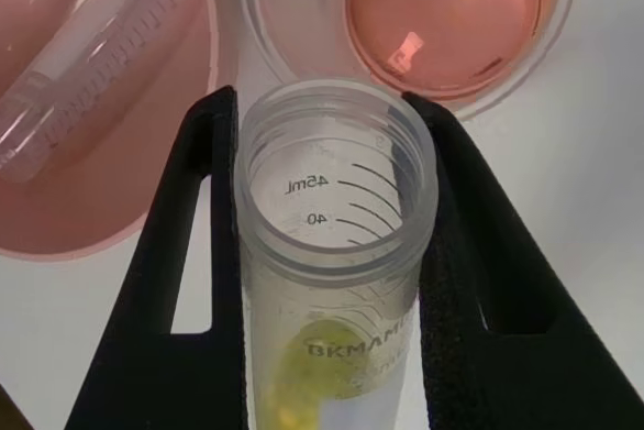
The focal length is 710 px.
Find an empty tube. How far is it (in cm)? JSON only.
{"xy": [85, 58], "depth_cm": 28.3}
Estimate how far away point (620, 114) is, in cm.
25.1
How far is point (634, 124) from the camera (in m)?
0.250
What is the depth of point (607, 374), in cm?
7.2
